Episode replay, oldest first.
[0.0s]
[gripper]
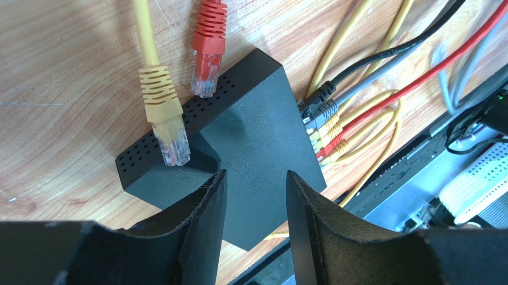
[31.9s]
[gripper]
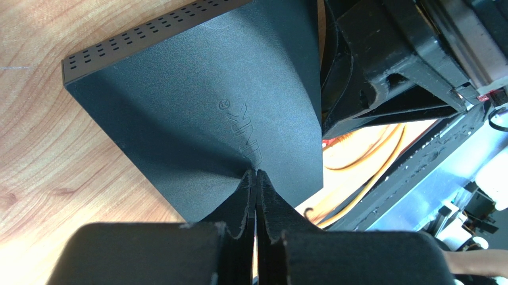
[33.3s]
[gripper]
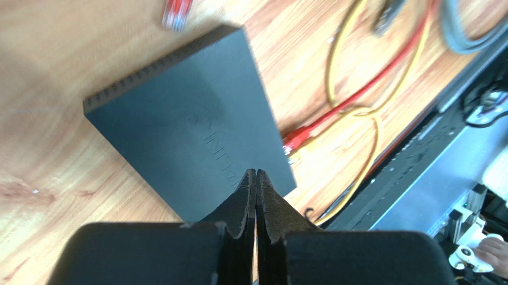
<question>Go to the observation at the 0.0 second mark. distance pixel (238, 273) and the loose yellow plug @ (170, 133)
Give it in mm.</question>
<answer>288 mm</answer>
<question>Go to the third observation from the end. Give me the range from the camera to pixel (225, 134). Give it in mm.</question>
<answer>138 mm</answer>
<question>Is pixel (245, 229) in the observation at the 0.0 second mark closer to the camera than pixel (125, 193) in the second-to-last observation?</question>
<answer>no</answer>
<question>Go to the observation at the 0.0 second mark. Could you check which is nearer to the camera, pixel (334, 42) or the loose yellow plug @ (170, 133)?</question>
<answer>the loose yellow plug @ (170, 133)</answer>
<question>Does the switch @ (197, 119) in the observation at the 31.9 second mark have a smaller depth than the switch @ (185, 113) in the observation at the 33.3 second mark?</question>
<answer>yes</answer>
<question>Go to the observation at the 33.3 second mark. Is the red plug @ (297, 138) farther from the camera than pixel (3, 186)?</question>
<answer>yes</answer>
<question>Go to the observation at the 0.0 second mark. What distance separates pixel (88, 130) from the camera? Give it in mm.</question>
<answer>122 mm</answer>
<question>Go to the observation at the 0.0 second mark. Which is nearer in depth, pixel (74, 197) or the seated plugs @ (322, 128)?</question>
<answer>pixel (74, 197)</answer>
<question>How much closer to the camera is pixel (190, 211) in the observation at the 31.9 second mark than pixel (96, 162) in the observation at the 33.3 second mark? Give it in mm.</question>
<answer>28 mm</answer>
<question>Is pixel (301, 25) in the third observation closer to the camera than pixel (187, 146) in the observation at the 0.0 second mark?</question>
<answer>no</answer>
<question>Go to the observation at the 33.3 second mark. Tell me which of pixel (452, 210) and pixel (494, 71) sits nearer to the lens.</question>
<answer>pixel (494, 71)</answer>
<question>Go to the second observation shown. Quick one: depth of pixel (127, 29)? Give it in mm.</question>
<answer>100 mm</answer>
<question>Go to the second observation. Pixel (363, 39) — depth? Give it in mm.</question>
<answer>77 mm</answer>
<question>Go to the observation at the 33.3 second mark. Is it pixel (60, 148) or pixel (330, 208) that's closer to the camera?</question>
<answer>pixel (60, 148)</answer>
